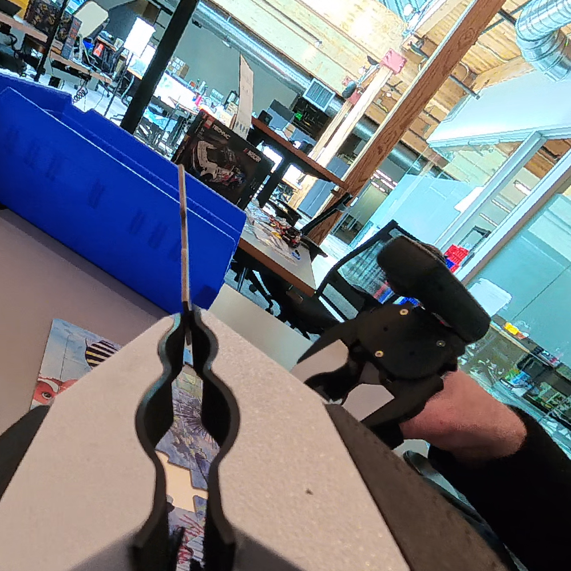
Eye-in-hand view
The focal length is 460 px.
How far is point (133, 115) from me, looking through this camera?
approx. 57.6in

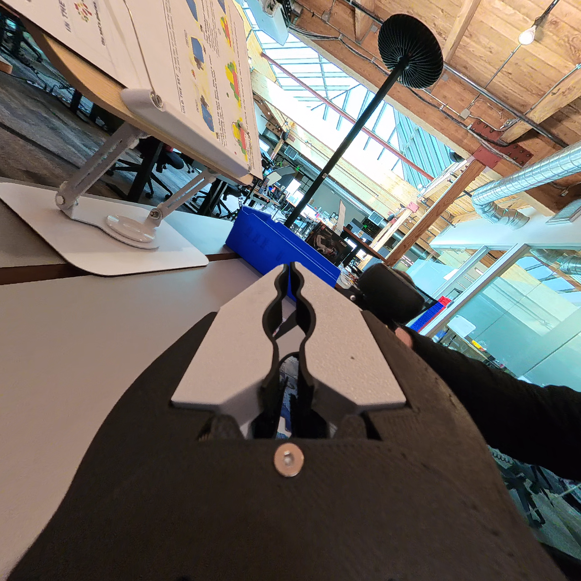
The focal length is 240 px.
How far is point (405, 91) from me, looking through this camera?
approx. 137.6in

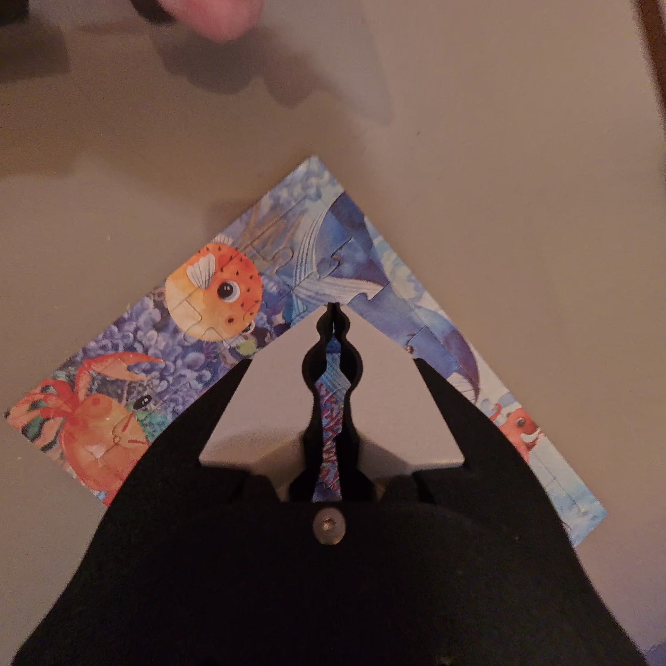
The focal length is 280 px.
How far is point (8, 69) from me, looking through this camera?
approx. 5.5in

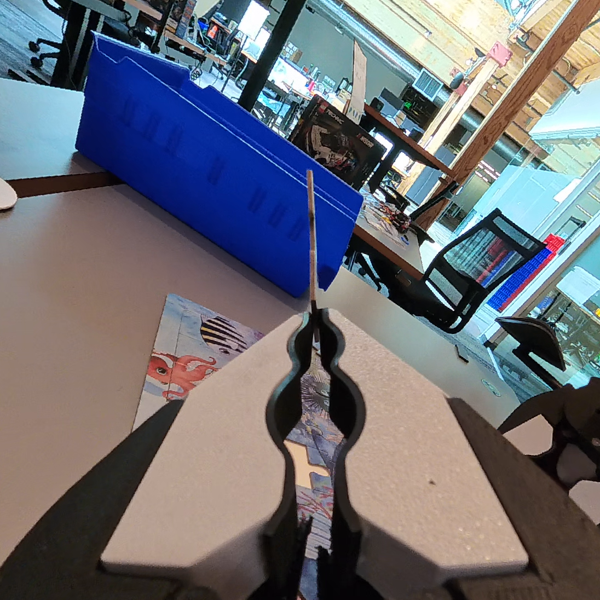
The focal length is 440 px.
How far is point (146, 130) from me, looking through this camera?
approx. 17.4in

